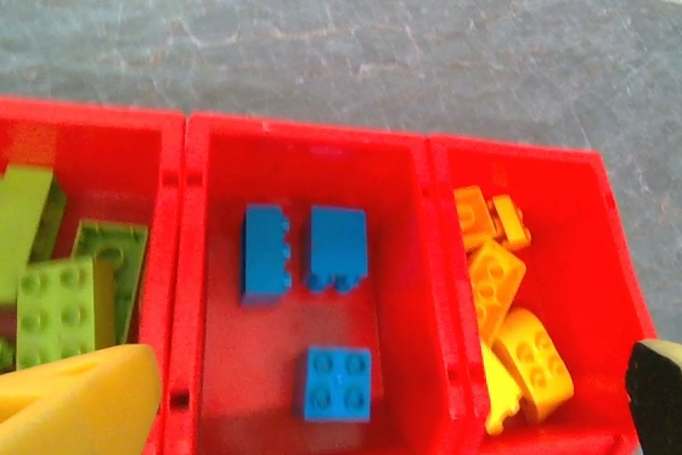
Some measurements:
Q1. After rotating the photo 90 degrees clockwise, is the lime green lego @ x=114, y=243 lower or higher than the blue lego @ x=336, y=372?
A1. higher

Q2. Listing the blue lego @ x=336, y=372 and the yellow brick @ x=525, y=348 by position from left to right, someone accidentally reversed the order. Which ended up first, the yellow brick @ x=525, y=348 or the blue lego @ x=336, y=372?
A2. the yellow brick

Q3. If the robot must leave behind whichever item appears nearer the bottom of the photo, which of the lime green lego @ x=114, y=243 or the blue lego @ x=336, y=372 does it take?
A3. the lime green lego

Q4. Shifting the gripper to the camera's left: is that moving closer to the yellow brick @ x=525, y=348?
A4. no

Q5. Setting something down next to the blue brick @ x=265, y=225 but not between the lime green lego @ x=114, y=243 and the blue brick @ x=265, y=225, which side of the blue brick @ x=265, y=225 should it go, left or right?
A5. right

